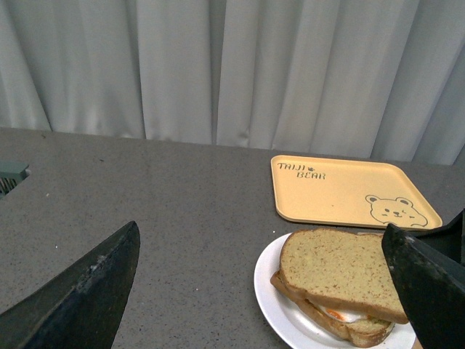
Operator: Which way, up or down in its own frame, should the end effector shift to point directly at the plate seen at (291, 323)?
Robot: down
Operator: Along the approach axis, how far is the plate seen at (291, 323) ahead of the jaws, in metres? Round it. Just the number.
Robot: 0.13
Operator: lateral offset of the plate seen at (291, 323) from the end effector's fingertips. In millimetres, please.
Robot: 59 right
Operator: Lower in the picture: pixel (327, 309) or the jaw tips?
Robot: pixel (327, 309)
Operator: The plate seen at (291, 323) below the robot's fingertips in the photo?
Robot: yes
